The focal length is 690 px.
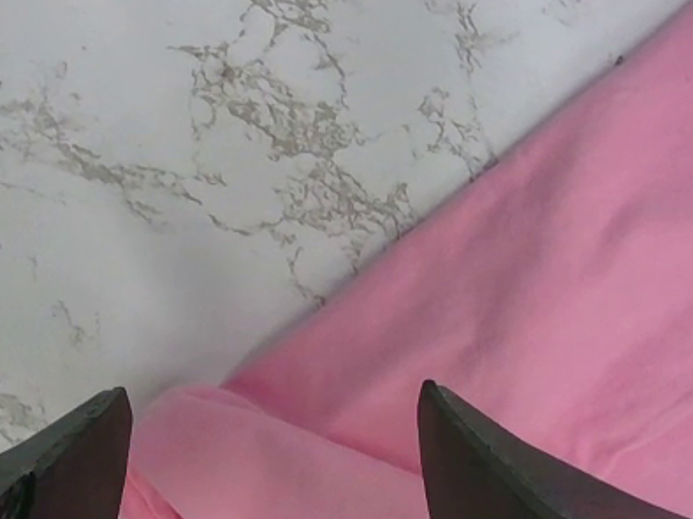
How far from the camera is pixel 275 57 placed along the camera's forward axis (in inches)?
10.51

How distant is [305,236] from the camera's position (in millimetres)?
267

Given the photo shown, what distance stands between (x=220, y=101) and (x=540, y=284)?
13.6 centimetres

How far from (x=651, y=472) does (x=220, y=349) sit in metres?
0.175

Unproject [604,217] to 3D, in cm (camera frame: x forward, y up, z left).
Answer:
(26.0, 1.5, -9.2)

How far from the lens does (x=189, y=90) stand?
0.870ft

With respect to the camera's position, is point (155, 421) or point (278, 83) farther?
point (278, 83)

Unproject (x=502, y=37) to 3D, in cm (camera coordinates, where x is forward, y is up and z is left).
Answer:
(27.1, 8.2, -5.7)

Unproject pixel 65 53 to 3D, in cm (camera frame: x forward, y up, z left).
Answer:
(26.3, 7.9, 10.8)

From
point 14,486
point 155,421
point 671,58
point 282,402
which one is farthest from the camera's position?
point 671,58

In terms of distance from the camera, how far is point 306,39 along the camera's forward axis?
267mm

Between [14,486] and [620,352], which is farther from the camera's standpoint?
[620,352]

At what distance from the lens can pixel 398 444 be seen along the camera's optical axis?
24.7 cm

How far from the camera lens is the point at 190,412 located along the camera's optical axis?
22.0 centimetres

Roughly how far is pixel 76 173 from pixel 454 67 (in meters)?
0.150

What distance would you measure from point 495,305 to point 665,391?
8.1 cm

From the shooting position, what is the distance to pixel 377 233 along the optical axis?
0.882 ft

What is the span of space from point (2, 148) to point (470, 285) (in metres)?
0.187

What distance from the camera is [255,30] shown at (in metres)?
0.267

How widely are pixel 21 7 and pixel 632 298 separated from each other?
10.09 inches

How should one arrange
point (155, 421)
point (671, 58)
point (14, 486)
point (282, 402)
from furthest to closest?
point (671, 58), point (282, 402), point (155, 421), point (14, 486)

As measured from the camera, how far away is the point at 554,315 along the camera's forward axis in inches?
9.89
